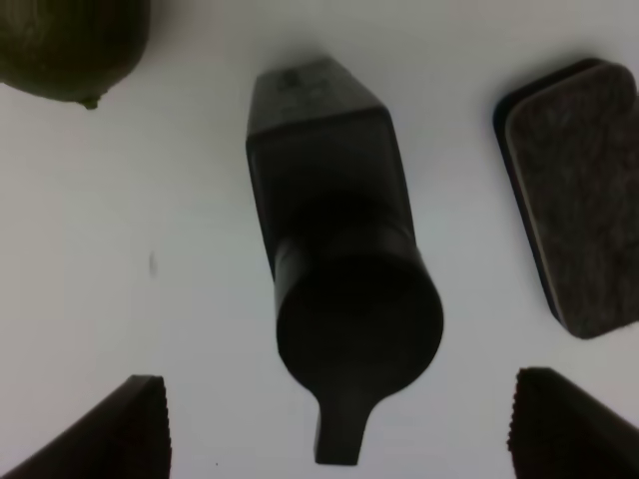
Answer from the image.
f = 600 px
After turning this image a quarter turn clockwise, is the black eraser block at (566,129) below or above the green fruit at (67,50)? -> Below
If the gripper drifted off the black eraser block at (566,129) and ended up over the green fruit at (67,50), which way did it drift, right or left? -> Left
